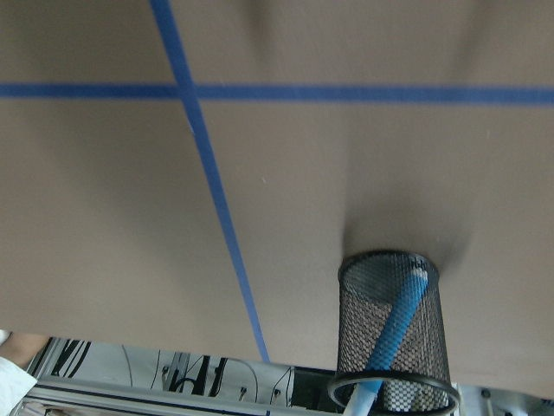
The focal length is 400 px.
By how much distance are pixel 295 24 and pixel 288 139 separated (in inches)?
2.74

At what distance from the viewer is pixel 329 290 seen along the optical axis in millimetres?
380

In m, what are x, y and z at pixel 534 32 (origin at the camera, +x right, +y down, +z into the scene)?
(0.111, -0.075, 0.171)

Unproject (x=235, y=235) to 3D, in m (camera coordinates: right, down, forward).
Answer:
(-0.034, 0.023, 0.327)

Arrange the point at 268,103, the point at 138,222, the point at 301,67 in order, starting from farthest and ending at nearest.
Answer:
the point at 138,222, the point at 268,103, the point at 301,67

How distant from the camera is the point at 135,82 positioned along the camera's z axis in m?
0.22

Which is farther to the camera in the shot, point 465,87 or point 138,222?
point 138,222

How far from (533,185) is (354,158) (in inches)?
4.36

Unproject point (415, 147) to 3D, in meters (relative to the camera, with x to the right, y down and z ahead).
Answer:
(0.080, -0.034, 0.231)

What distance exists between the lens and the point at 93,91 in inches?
9.01

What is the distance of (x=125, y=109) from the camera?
0.24 m

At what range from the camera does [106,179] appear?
0.29 metres

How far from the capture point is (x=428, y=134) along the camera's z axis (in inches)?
8.77

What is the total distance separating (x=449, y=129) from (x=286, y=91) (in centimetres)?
9.2

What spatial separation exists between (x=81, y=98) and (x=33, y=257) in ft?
0.80

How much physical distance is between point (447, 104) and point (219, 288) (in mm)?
282

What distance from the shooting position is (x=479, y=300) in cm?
36.1

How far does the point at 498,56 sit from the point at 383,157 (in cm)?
7.9

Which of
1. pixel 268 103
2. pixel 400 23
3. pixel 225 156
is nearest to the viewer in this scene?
pixel 400 23

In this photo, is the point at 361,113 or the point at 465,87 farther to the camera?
the point at 361,113

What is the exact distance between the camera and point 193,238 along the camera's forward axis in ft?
1.11

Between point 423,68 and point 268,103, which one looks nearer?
point 423,68

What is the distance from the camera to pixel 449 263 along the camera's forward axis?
0.32 meters
